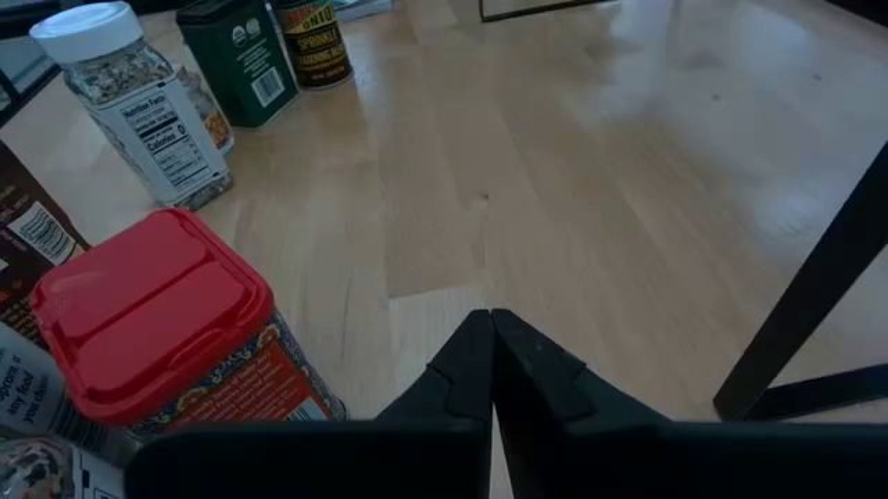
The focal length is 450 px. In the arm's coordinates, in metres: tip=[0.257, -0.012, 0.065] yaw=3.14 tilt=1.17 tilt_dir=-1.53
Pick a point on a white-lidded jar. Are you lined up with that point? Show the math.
White-lidded jar: pixel (125, 83)
Spot straight below the gripper: (501, 454)
Error right in the image: about -0.170 m
Error up in the image: about 0.153 m
Image right, in the arm's axes = (cos(yaw), sin(yaw)) = (cos(3.14), sin(3.14)) = (-1.000, 0.002)
Image up, in the arm's axes = (-sin(yaw), cos(yaw)) = (-0.002, -1.000)
Move = error right * image right + error up * image up = -0.170 * (-1.000, 0.002) + 0.153 * (-0.002, -1.000) = (0.170, -0.153) m
Goal = tip + move = (0.257, -0.012) + (0.170, -0.153) = (0.427, -0.165) m
Length of the move = sqrt(0.170^2 + (-0.153)^2) = 0.229 m
Lined up (within 0.02 m)? 0.229 >= 0.02, so no
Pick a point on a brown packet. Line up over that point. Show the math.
Brown packet: pixel (42, 241)
Spot straight below the gripper: (501, 454)
Error right in the image: about -0.192 m
Error up in the image: about 0.079 m
Image right, in the arm's axes = (cos(yaw), sin(yaw)) = (cos(3.14), sin(3.14)) = (-1.000, 0.002)
Image up, in the arm's axes = (-sin(yaw), cos(yaw)) = (-0.002, -1.000)
Move = error right * image right + error up * image up = -0.192 * (-1.000, 0.002) + 0.079 * (-0.002, -1.000) = (0.192, -0.079) m
Goal = tip + move = (0.257, -0.012) + (0.192, -0.079) = (0.449, -0.091) m
Length of the move = sqrt(0.192^2 + (-0.079)^2) = 0.208 m
Lined up to begin with (within 0.02 m)? 0.208 >= 0.02, so no
